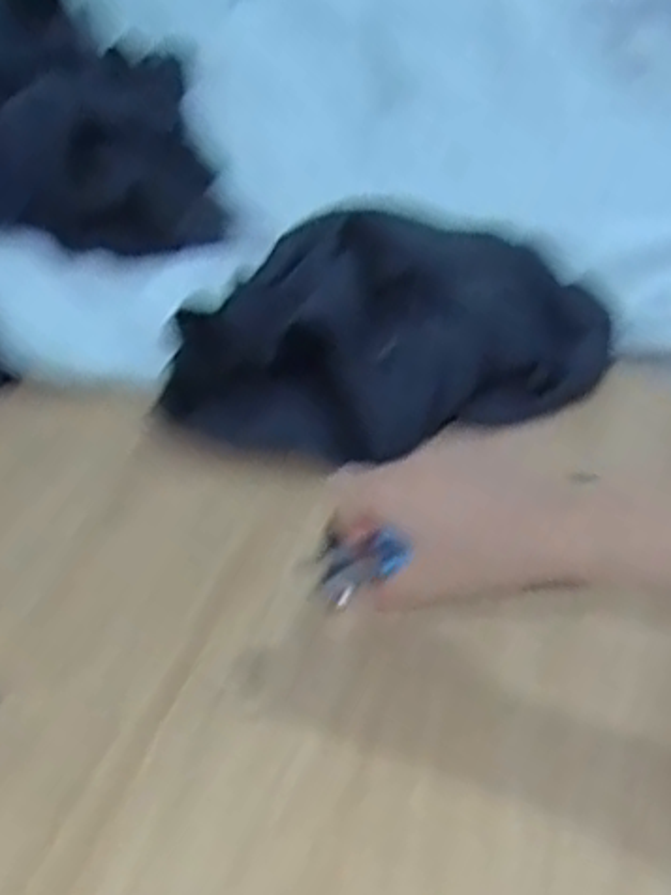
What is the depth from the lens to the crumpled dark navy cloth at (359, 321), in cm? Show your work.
Edges: (178, 312), (599, 382)
Actual size across the line of sight ≈ 30.3 cm
Size in the image = sqrt((599 - 178)^2 + (382 - 312)^2) = 427 px
Focal length ≈ 1070 px
Depth = focal length * actual size / size in the image = 1070 * 30.3 / 427 = 75.9 cm
